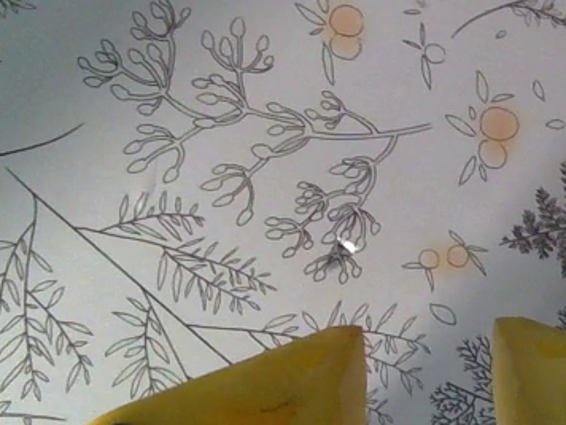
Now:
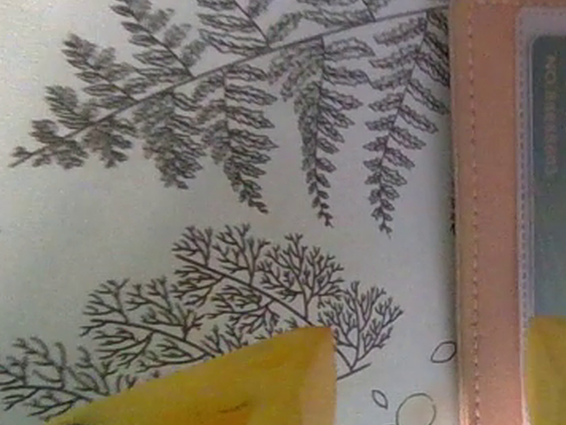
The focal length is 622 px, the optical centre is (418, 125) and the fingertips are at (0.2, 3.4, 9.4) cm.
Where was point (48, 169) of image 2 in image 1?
[514, 251]
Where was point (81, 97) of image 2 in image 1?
[537, 219]
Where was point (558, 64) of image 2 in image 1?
out of view
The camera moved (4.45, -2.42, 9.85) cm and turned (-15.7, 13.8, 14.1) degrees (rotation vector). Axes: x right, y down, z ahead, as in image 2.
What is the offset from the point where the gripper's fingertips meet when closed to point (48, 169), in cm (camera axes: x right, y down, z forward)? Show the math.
Same point in image 1: (514, 251)
Lens distortion: small
Corrected for the turn = (514, 251) rotated by (15.7, -13.8, -14.1) degrees = (370, 71)
Disparity in x = 370 - 48 = 322 px
Pixels from centre = 370 - 418 = -48 px
Depth = (focal length · move right - pixels from centre · move ahead) / disparity = (622 · 4.45 - (-48) · 9.85) / 322 = (2767.9 - (-472.8)) / 322 = 3240.7 / 322 = 10.1 cm
Right of the camera = (x - centre x) · depth / focal length = (48 - 418) · 10.1 / 622 = -6.0 cm
Down from the camera = (y - centre y) · depth / focal length = (169 - 125) · 10.1 / 622 = 0.7 cm
From the fingertips = (right, down, depth) - fingertips = (-6.0, 0.7, 10.1) - (0.2, 3.4, 9.4) = (-6.2, -2.7, 0.7) cm
Between the fingers? no
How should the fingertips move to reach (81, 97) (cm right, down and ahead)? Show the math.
Same point in image 1: (537, 219)
Lens distortion: small
Corrected for the turn = (537, 219) rotated by (15.7, -13.8, -14.1) degrees = (384, 35)
Disparity in x = 384 - 81 = 303 px
Pixels from centre = 384 - 418 = -34 px
Depth = (focal length · move right - pixels from centre · move ahead) / disparity = (622 · 4.45 - (-34) · 9.85) / 303 = (2767.9 - (-334.9)) / 303 = 3102.8 / 303 = 10.2 cm
Right of the camera = (x - centre x) · depth / focal length = (81 - 418) · 10.2 / 622 = -5.5 cm
Down from the camera = (y - centre y) · depth / focal length = (97 - 125) · 10.2 / 622 = -0.5 cm
From the fingertips = (right, down, depth) - fingertips = (-5.5, -0.5, 10.2) - (0.2, 3.4, 9.4) = (-5.7, -3.9, 0.8) cm
Between the fingers? no
